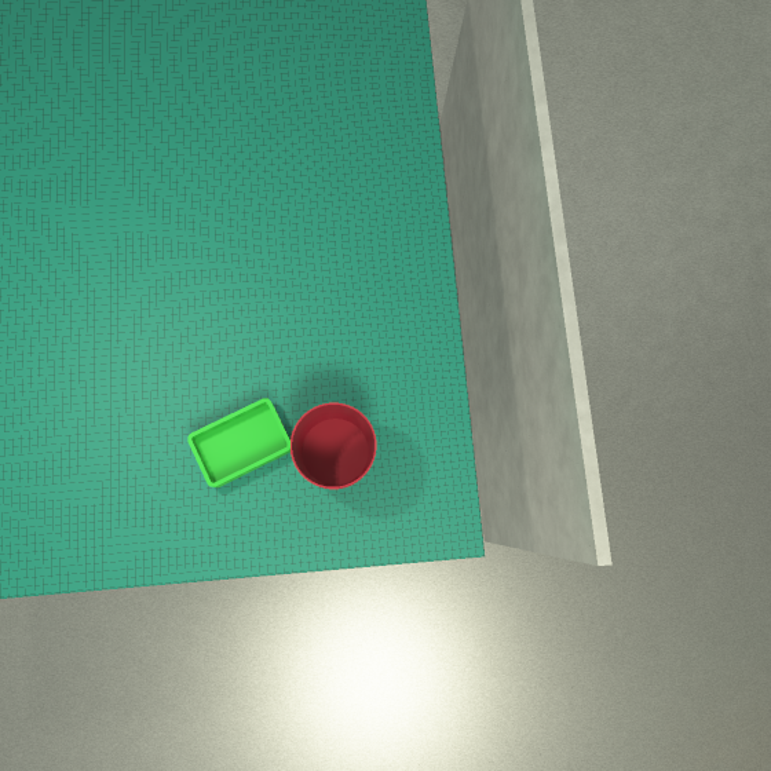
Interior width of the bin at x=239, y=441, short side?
0.08 m.
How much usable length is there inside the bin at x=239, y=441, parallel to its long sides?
0.14 m.
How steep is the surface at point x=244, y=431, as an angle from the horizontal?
0°.
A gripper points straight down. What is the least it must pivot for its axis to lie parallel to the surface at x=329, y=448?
90°.
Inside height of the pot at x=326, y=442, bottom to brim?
0.11 m.
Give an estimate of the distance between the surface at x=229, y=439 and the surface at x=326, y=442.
0.16 m.
